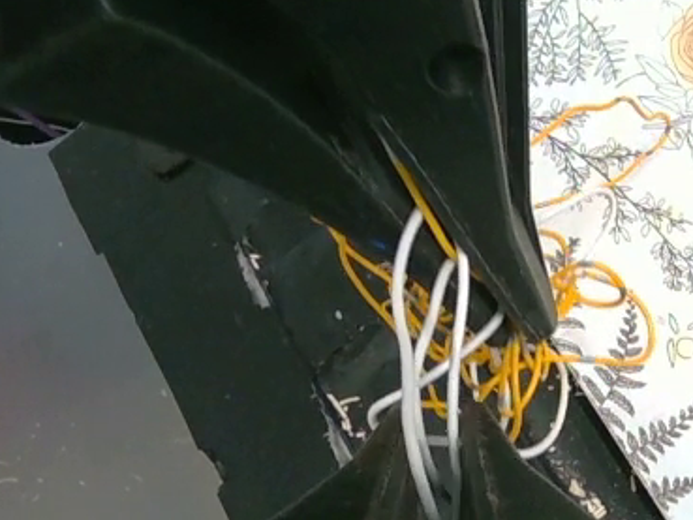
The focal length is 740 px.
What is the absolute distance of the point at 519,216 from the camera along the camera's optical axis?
0.141 metres

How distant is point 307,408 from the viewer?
11.53 inches

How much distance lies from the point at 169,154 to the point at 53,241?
71 mm

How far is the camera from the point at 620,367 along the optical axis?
0.818 feet

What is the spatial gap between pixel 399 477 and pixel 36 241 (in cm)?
30.8

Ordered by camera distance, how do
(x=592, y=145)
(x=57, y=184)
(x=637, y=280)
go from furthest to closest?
(x=57, y=184)
(x=592, y=145)
(x=637, y=280)

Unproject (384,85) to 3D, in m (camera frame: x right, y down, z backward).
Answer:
(0.005, -0.024, -0.104)

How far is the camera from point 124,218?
0.353 m

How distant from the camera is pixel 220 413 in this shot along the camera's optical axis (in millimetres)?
307

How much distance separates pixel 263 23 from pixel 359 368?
0.195 meters

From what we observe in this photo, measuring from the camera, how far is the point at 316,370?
298 millimetres

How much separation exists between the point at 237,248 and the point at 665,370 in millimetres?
181

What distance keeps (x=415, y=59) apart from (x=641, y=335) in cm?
18.4

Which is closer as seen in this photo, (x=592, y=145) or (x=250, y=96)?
(x=250, y=96)

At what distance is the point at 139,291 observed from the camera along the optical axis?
13.32 inches

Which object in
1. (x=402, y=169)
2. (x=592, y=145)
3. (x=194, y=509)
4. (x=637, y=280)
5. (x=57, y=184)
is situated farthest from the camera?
(x=57, y=184)

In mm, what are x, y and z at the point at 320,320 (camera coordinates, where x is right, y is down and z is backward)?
(-10, 25, -303)

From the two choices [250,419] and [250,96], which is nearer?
[250,96]

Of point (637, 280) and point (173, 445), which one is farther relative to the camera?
point (173, 445)

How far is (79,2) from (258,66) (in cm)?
2.9

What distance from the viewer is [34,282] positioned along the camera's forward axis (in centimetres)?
36.2

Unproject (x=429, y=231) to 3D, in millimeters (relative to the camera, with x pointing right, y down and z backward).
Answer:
(15, -5, -136)

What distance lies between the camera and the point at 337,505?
8.9cm
